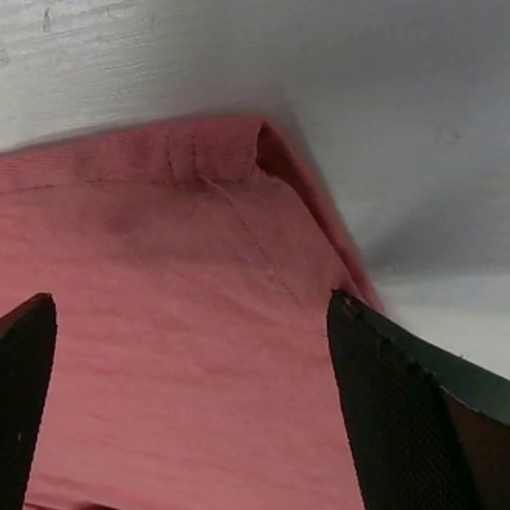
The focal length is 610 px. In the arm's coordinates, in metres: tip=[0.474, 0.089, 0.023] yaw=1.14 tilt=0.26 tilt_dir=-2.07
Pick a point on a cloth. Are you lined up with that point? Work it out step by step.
Cloth: pixel (188, 248)
Where the gripper would land: (201, 258)
Error right in the image: about -0.003 m
Error up in the image: about 0.003 m
Image right, in the arm's axes = (cos(yaw), sin(yaw)) = (cos(1.14), sin(1.14)) = (0.418, 0.909)
Image up, in the arm's axes = (-sin(yaw), cos(yaw)) = (-0.909, 0.418)
Move = error right * image right + error up * image up = -0.003 * (0.418, 0.909) + 0.003 * (-0.909, 0.418) = (-0.004, -0.001) m
Target = tip + move = (0.474, 0.089) + (-0.004, -0.001) = (0.470, 0.088) m
Distance to move = sqrt((-0.004)^2 + (-0.001)^2) = 0.004 m
Lined up (within 0.02 m)? 0.004 < 0.02, so yes
